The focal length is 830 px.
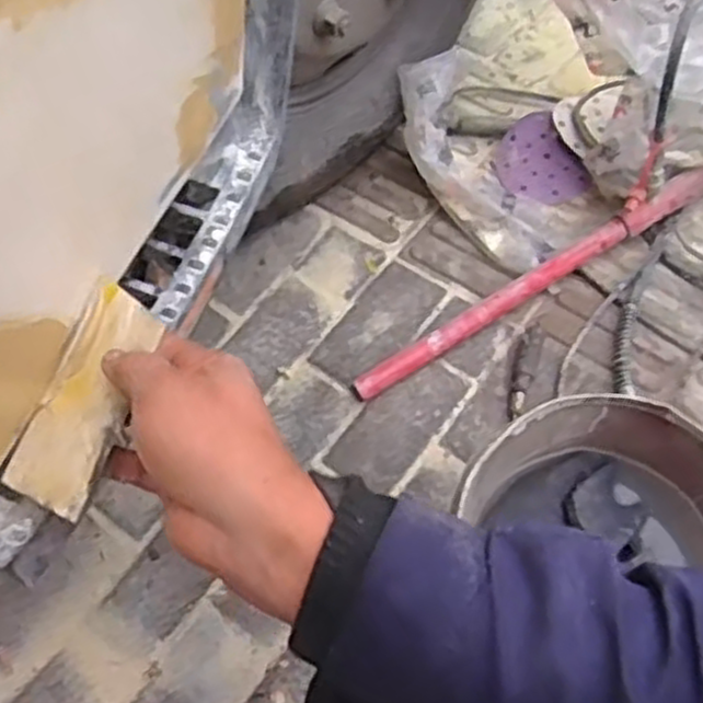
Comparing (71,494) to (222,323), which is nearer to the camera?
(71,494)

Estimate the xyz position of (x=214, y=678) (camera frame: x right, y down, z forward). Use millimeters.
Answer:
(-144, 344, 880)

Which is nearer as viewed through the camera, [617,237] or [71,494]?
[71,494]

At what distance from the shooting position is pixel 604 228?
1.079 m

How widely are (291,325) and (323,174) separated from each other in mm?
202

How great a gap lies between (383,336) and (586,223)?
0.323 metres

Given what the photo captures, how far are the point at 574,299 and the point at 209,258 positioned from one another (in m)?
0.607

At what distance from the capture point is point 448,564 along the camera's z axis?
376mm

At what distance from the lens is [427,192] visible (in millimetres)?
1164

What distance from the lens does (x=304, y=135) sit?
1033 millimetres

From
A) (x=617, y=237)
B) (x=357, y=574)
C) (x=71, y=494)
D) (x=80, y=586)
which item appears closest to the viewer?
(x=357, y=574)

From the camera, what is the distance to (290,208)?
3.610 feet

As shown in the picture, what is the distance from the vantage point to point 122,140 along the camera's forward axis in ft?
1.566

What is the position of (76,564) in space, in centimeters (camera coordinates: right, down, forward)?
(-30.7, 23.8, 94.4)

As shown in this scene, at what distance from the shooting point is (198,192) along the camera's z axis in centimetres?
63.4

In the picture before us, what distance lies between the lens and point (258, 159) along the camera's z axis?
63.4 cm

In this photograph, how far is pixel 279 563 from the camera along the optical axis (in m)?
0.385

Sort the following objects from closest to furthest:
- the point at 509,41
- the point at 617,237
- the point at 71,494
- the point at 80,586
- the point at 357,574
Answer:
the point at 357,574 → the point at 71,494 → the point at 80,586 → the point at 617,237 → the point at 509,41

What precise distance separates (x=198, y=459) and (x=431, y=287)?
0.737 m

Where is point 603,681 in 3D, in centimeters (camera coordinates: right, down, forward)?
(10.6, 13.9, 34.5)

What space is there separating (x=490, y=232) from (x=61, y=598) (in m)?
0.685

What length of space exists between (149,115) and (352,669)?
1.096 feet
